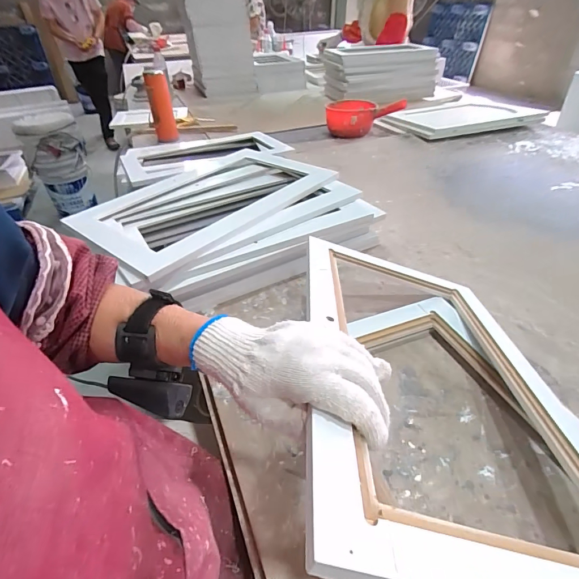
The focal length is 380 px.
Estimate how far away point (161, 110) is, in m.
1.187
